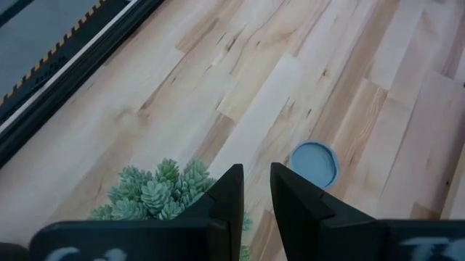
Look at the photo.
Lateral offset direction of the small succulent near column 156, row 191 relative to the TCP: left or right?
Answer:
left
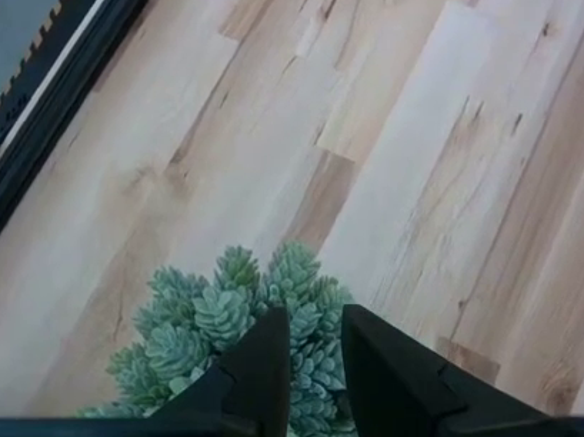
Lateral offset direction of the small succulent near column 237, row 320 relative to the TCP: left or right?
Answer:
left
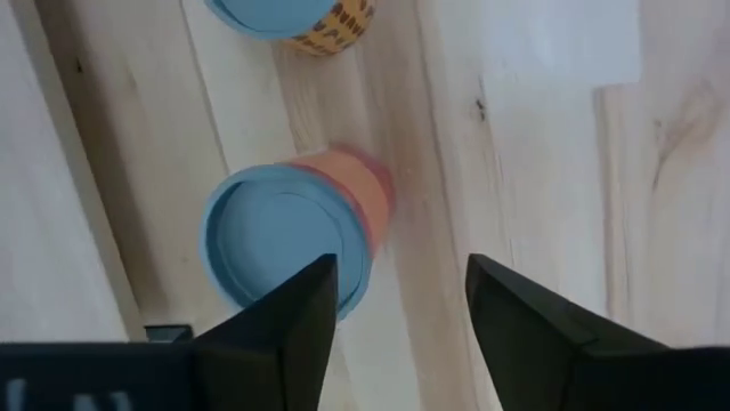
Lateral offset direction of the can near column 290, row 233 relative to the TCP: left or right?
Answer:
left
